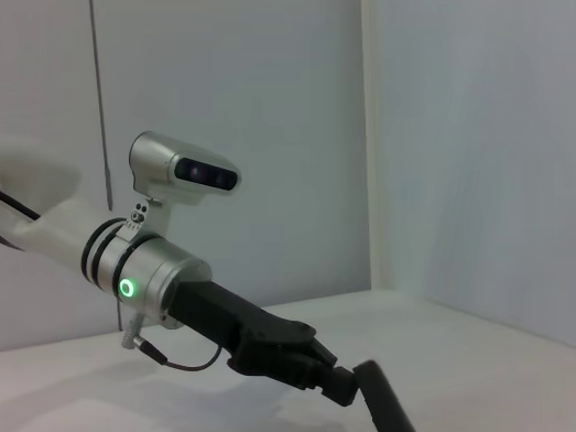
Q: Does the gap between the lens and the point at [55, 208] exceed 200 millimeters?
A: Yes
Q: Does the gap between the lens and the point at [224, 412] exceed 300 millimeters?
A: Yes
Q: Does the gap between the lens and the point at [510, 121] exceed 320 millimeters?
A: Yes
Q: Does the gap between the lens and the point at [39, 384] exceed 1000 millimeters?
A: No
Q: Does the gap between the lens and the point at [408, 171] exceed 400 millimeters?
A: Yes
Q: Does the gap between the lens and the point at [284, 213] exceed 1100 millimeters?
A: No
